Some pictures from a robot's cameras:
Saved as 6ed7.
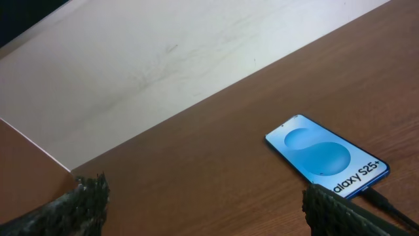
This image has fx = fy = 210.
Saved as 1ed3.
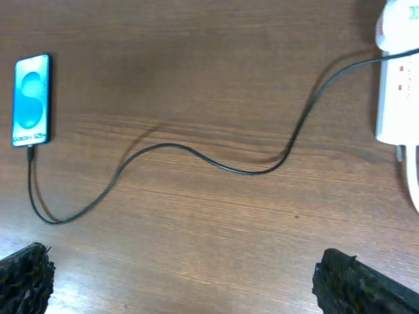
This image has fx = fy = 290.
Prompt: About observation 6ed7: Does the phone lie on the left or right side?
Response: right

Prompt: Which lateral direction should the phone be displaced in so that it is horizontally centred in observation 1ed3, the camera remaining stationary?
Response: right

